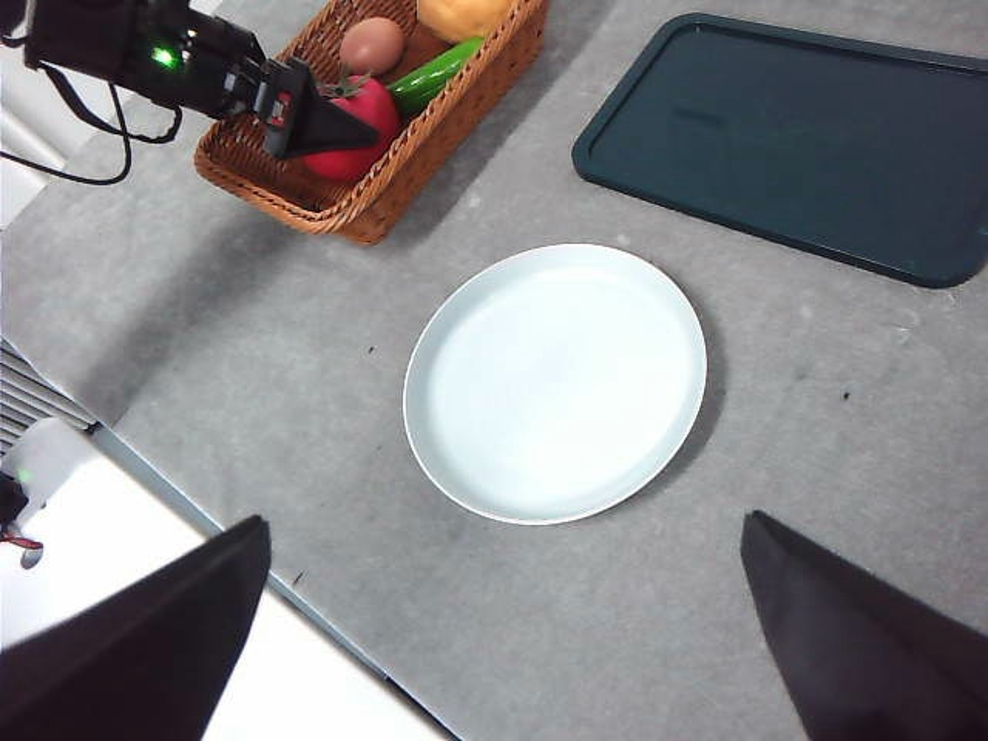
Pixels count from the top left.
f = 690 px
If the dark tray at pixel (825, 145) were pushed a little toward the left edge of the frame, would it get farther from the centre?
No
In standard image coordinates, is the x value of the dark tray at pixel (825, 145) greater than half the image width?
Yes
